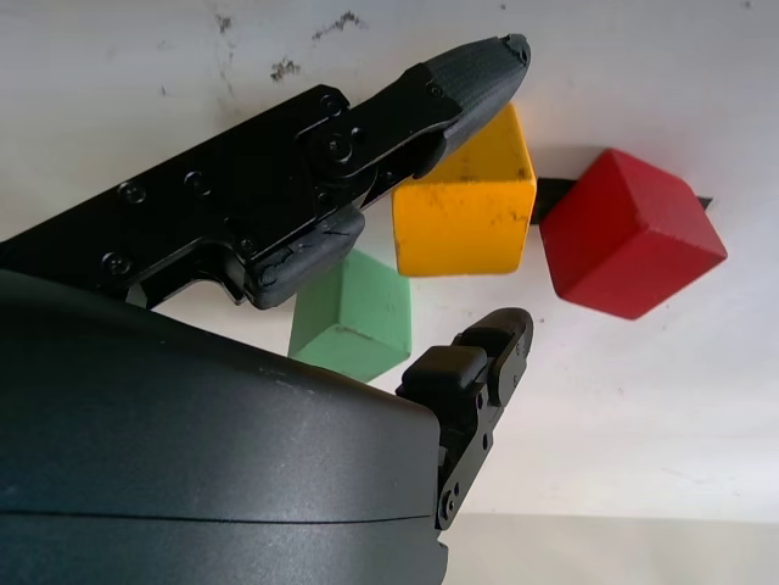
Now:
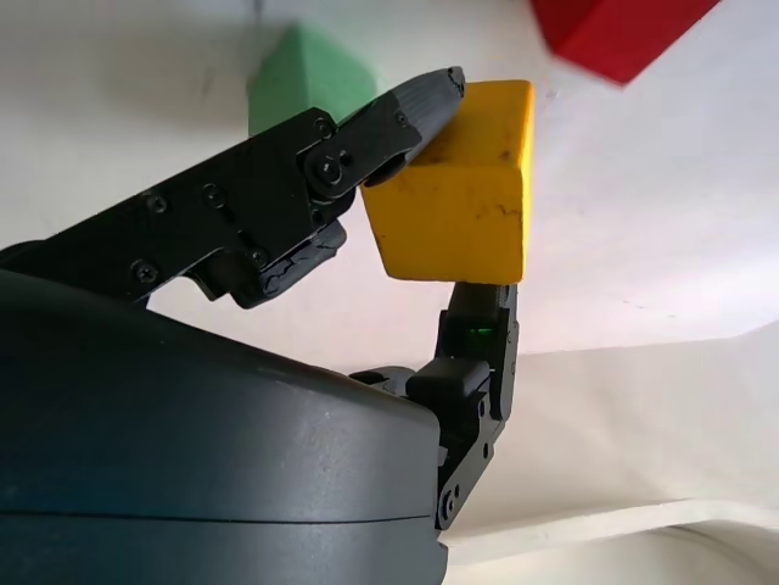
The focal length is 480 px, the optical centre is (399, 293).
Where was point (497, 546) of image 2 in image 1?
out of view
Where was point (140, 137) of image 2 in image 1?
[205, 314]
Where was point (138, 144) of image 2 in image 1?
[202, 319]
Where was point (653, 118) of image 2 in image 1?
[682, 320]
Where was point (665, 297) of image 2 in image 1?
[726, 475]
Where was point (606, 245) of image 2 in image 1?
[650, 422]
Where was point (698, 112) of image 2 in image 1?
[729, 317]
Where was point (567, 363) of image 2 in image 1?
[620, 530]
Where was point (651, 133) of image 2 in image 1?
[683, 332]
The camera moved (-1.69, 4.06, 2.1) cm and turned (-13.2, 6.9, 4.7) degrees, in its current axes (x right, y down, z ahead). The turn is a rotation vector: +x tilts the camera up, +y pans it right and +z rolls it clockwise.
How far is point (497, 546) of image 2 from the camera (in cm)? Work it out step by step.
In image 1: out of view, so can't triangulate
Depth by eye ≈ 60.1 cm
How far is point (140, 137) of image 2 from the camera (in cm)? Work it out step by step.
In image 1: (205, 314)
Lens distortion: small
With the camera's turn undone = (205, 314) rotated by (13.2, -6.9, -4.7) degrees = (129, 220)
Parallax in y = 220 − 137 = 83 px
Pixels from centre = 220 − 293 = -73 px
Depth = (focal length × move down − pixels from centre × move ahead) ÷ parallax = (480 × 4.06 − (-73) × 2.1) ÷ 83 = (1948.8 − (-153.3)) ÷ 83 = 2102.1 ÷ 83 = 25.3 cm
